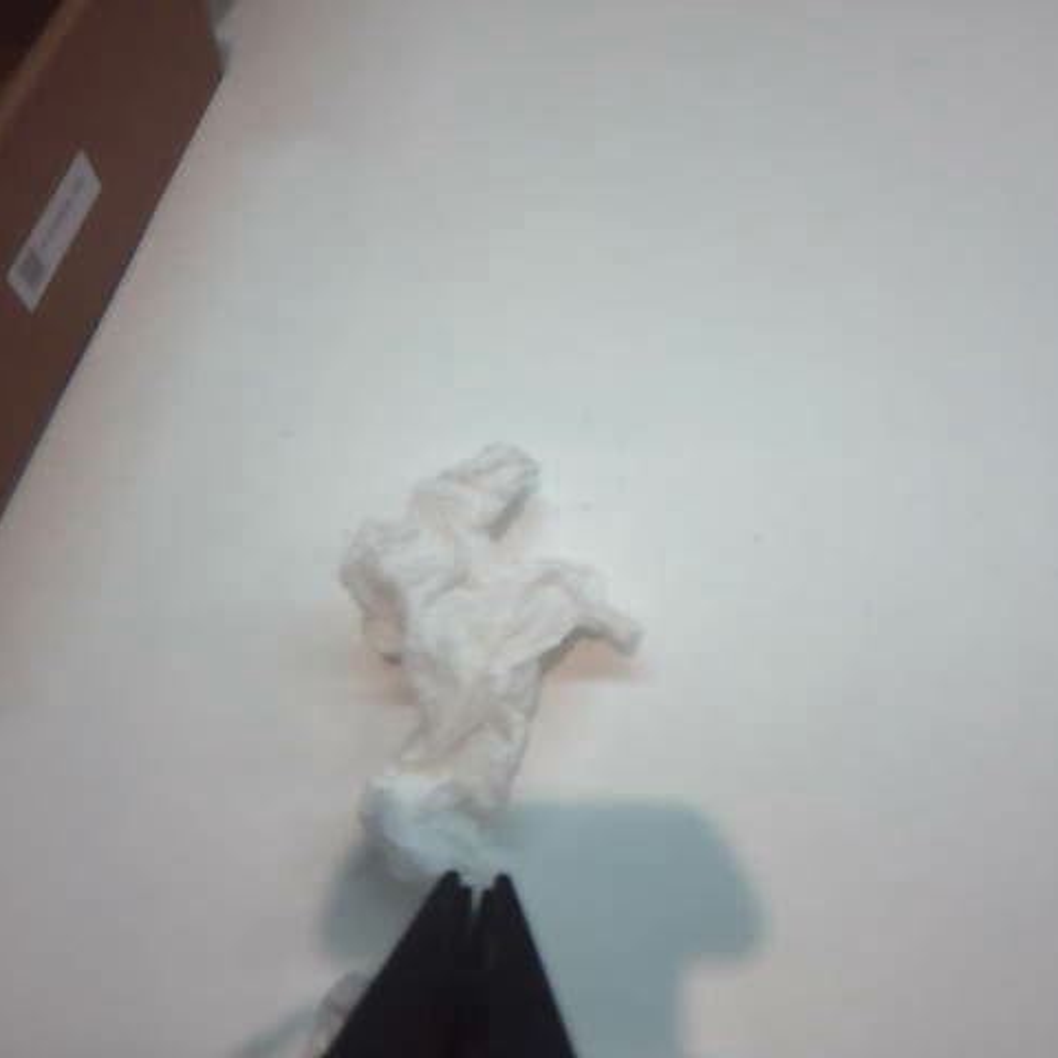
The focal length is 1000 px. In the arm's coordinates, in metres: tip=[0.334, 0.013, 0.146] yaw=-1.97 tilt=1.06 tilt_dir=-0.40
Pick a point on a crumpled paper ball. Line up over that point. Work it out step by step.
Crumpled paper ball: at (472, 640)
Going straight down, the gripper lands at: (523, 1005)
Error right in the image ≈ -0.012 m
Error up in the image ≈ 0.065 m
Image right, in the arm's axes = (cos(yaw), sin(yaw)) = (cos(-1.97), sin(-1.97)) = (-0.389, -0.921)
Image up, in the arm's axes = (-sin(yaw), cos(yaw)) = (0.921, -0.389)
Move = error right × image right + error up × image up = -0.012 × (-0.389, -0.921) + 0.065 × (0.921, -0.389) = (0.065, -0.014) m
New position = tip + move = (0.334, 0.013) + (0.065, -0.014) = (0.399, -0.001) m
Distance to move = √(0.065² + (-0.014)²) = 0.066 m
Lined up to begin with (within 0.02 m)? 0.066 ≥ 0.02, so no
